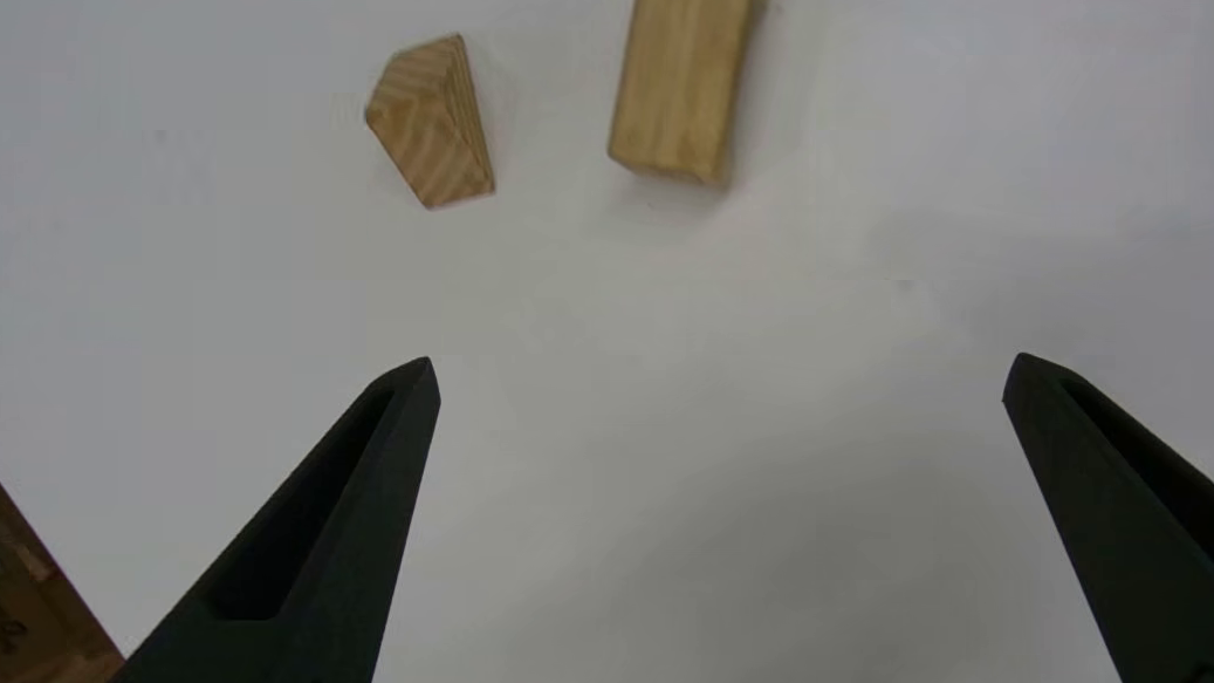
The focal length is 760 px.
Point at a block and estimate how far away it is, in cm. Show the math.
Position in the image: (424, 107)
Endpoints: (408, 49), (441, 205)
Size in the image = √((441 - 408)² + (205 - 49)²) = 159 px
True size ≈ 4.6 cm
Depth = focal length × true size / size in the image = 760 × 4.6 / 159 = 22.0 cm
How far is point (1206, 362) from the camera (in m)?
0.199
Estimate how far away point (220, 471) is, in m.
0.270
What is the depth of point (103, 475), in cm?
28.1
